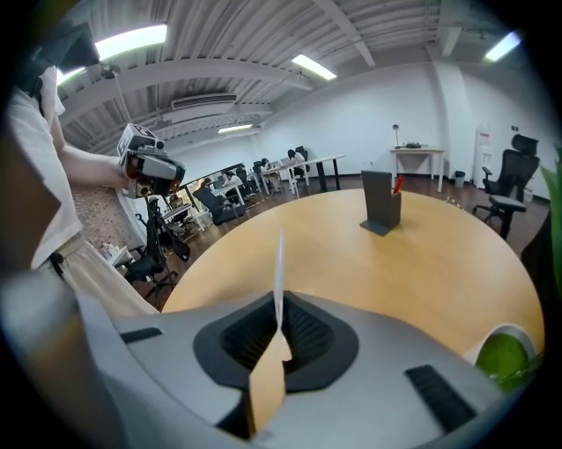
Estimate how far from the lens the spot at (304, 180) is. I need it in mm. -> 4576 millimeters from the camera.
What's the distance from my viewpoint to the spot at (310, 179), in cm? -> Looks like 458.2 centimeters.
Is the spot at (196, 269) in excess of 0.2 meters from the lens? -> Yes.
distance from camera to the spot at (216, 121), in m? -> Somewhere near 3.760 meters.
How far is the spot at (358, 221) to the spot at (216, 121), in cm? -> About 561.0 centimeters, straight-line.
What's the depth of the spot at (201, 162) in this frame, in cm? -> Roughly 447.4 centimeters from the viewpoint.
